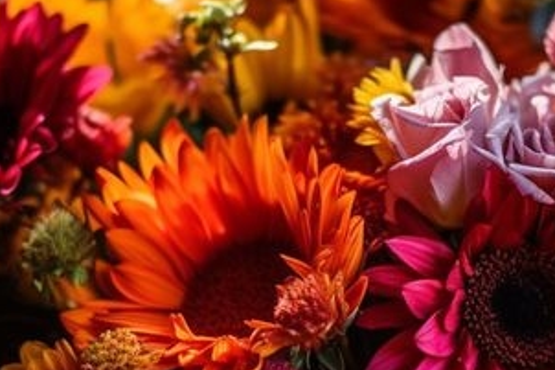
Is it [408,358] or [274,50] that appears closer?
[408,358]

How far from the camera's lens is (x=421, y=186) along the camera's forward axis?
507 millimetres

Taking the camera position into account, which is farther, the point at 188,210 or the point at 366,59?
the point at 366,59

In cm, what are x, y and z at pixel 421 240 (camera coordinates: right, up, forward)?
(6, -2, 49)

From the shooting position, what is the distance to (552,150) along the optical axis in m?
0.50

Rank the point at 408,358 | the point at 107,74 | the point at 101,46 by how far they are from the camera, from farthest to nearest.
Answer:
the point at 101,46 > the point at 107,74 > the point at 408,358

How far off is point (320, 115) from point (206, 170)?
8 cm

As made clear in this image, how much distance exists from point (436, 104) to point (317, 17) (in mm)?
202

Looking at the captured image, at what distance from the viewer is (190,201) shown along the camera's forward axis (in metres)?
0.55

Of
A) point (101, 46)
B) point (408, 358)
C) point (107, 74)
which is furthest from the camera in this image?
point (101, 46)

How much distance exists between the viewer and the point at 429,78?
0.56m

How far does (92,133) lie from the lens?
0.61 metres

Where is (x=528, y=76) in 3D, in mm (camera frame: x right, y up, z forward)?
(136, 59, 606)

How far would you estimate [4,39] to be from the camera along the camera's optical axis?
637 millimetres

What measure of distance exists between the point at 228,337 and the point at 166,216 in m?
0.09

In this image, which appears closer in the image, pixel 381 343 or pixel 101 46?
pixel 381 343

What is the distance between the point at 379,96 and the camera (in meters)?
0.54

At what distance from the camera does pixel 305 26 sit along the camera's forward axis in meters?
0.67

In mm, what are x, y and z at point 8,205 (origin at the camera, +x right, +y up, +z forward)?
(-135, -10, 584)

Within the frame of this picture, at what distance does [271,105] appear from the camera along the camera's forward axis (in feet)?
2.23

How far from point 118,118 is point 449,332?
0.88 feet

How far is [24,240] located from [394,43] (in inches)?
10.1

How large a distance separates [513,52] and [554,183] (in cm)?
20
